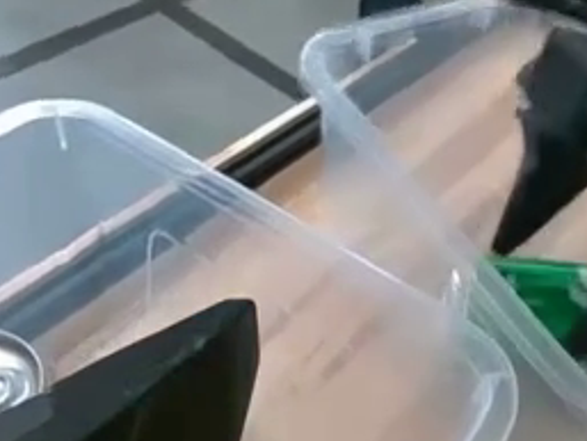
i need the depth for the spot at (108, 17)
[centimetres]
217.8 centimetres

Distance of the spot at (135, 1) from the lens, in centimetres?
225.2 centimetres

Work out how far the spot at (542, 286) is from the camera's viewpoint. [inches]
16.3 inches

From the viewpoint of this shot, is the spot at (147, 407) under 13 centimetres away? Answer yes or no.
yes

